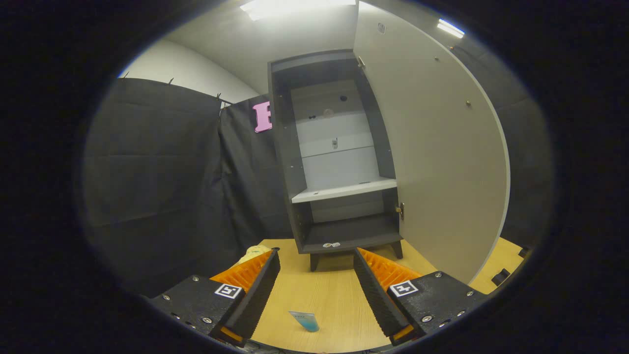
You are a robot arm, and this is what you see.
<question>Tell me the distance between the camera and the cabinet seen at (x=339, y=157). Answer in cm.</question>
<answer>About 71.5 cm</answer>
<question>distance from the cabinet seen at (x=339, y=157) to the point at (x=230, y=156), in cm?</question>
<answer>About 80.1 cm</answer>
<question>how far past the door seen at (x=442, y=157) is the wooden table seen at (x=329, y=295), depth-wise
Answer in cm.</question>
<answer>About 13.8 cm</answer>
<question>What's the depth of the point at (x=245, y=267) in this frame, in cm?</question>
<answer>About 10.2 cm</answer>
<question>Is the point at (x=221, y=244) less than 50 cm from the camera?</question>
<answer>No</answer>
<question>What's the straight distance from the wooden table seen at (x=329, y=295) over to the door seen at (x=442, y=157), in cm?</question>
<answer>About 47.9 cm</answer>
